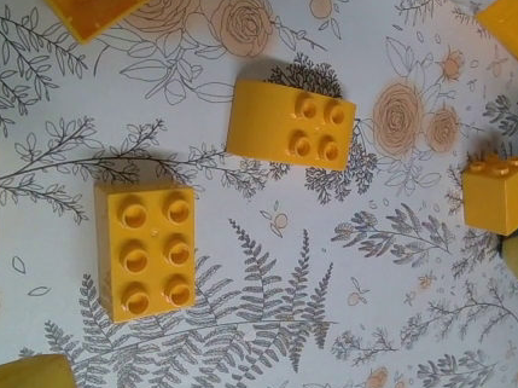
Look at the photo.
Operator: Counting objects from the left edge of the photo, would the six-stud yellow brick at column 145, row 223 be counted before the four-stud yellow brick at column 279, row 123?
Robot: yes
Operator: Suppose the photo fades out column by column, beginning on the left. Is the six-stud yellow brick at column 145, row 223 gone before the middle of the picture?
Robot: yes
